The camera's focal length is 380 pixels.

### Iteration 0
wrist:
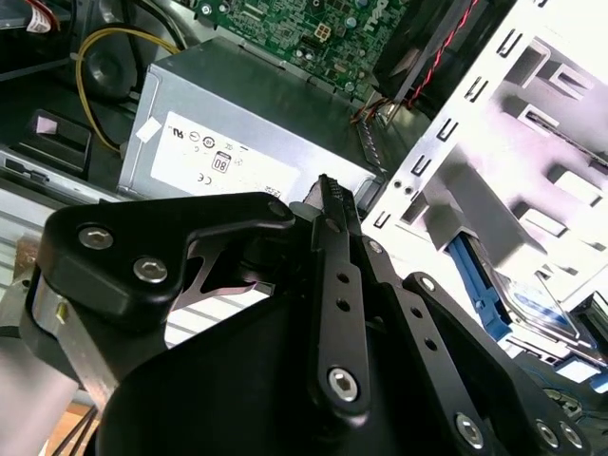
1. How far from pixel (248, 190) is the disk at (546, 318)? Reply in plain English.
Measured in 3D, the distance from the disk at (546, 318) to pixel (248, 190) is 10.3 inches.
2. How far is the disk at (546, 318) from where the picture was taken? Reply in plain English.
The disk at (546, 318) lies at roughly 11.9 inches from the camera.
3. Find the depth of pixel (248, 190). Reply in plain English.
Relative to the camera, pixel (248, 190) sits at a depth of 8.8 inches.
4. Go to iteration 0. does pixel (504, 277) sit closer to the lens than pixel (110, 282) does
No.

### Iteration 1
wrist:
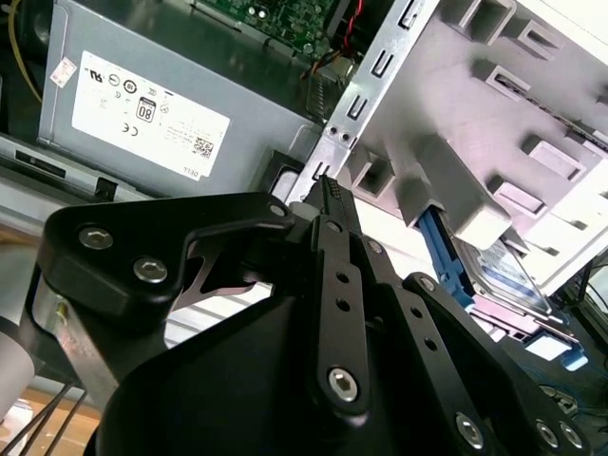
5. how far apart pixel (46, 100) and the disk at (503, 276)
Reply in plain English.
Taking depth into account, pixel (46, 100) and the disk at (503, 276) are 13.0 inches apart.
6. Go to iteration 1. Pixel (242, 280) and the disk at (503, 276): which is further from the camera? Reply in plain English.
Looking at pixel (242, 280) and the disk at (503, 276), the one further back is the disk at (503, 276).

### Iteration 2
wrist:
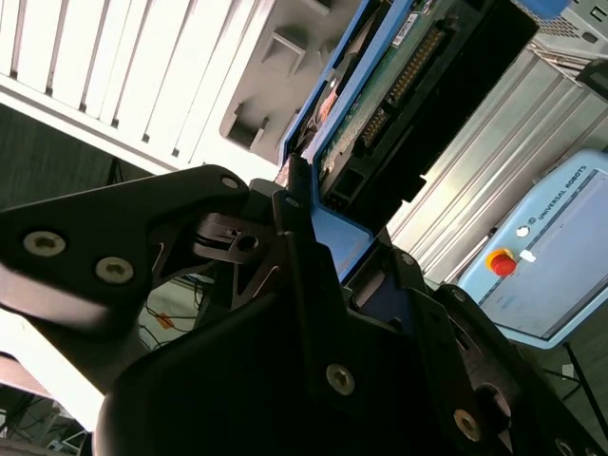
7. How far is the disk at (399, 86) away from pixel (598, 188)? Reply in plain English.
From the disk at (399, 86) to pixel (598, 188) it is 18.9 inches.
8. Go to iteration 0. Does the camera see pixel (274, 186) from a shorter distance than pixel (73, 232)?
No.
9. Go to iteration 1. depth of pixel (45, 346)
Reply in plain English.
The distance from the camera to pixel (45, 346) is 3.3 inches.

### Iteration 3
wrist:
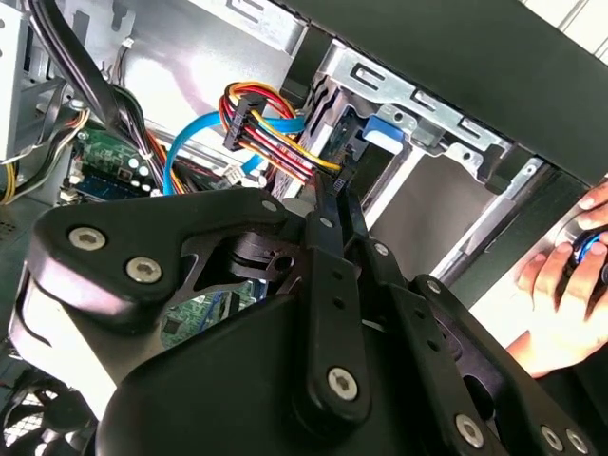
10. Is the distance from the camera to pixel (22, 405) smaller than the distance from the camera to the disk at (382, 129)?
No.
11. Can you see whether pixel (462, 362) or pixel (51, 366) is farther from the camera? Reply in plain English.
Seen from the camera, of pixel (462, 362) and pixel (51, 366) the further one is pixel (462, 362).

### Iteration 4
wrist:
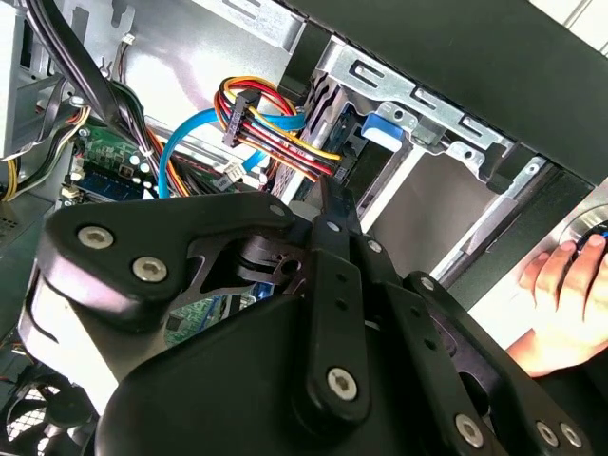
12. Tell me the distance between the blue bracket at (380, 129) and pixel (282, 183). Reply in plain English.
A string stretched from the blue bracket at (380, 129) to pixel (282, 183) would measure 2.9 inches.

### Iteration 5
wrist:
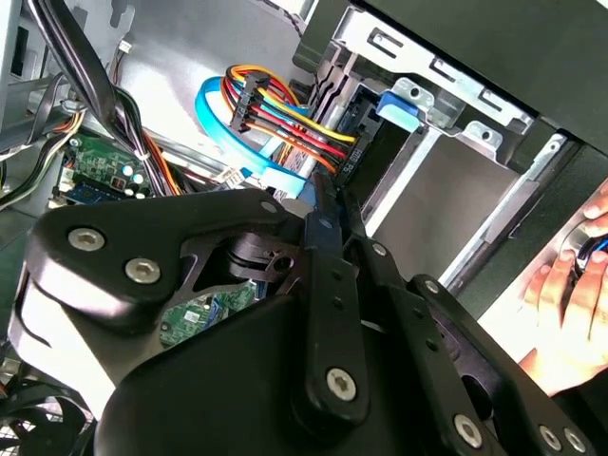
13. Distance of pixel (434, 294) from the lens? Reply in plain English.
The camera's distance to pixel (434, 294) comes out to 4.5 inches.
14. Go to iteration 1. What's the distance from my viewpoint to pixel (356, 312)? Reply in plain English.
Measured from the camera, pixel (356, 312) is 3.3 inches away.
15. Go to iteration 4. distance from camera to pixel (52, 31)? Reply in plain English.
Pixel (52, 31) lies at roughly 6.2 inches from the camera.
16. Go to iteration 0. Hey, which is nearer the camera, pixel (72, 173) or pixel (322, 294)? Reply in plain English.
Of the two, pixel (72, 173) and pixel (322, 294), the one nearest the camera is pixel (322, 294).
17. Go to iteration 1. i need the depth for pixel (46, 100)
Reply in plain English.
The camera is separated from pixel (46, 100) by 7.7 inches.
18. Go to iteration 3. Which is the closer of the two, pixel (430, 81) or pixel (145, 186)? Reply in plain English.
Between pixel (430, 81) and pixel (145, 186), the one more in the foreground is pixel (430, 81).
